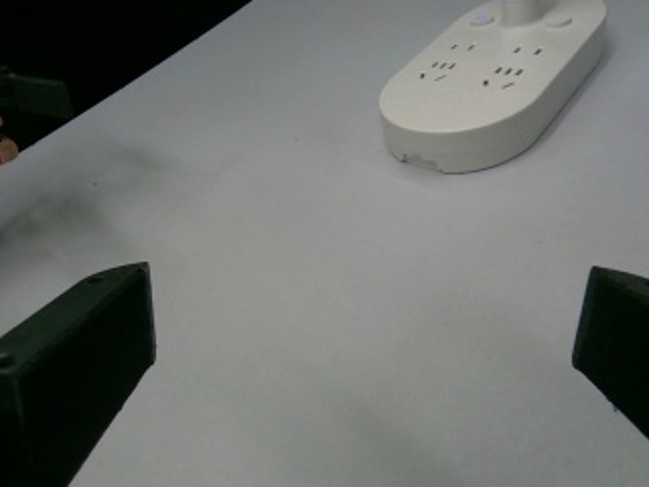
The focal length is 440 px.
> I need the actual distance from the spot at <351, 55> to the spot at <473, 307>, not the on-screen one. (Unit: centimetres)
around 30 centimetres
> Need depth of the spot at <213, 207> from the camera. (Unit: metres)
around 0.31 metres
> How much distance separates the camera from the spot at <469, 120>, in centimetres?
around 24 centimetres
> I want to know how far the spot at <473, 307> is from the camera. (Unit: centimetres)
around 20 centimetres
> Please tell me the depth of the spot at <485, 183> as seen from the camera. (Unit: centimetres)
around 25 centimetres
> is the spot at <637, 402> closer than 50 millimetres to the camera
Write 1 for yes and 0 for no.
0
